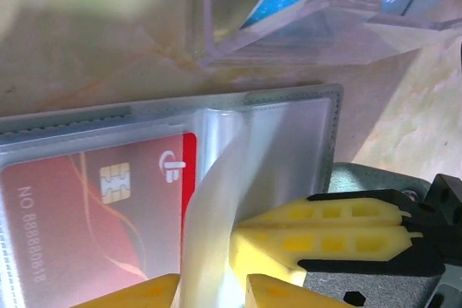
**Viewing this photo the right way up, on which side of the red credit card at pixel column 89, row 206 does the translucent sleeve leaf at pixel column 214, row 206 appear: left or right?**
Right.

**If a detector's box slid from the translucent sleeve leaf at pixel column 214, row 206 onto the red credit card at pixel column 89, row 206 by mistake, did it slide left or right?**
Left.

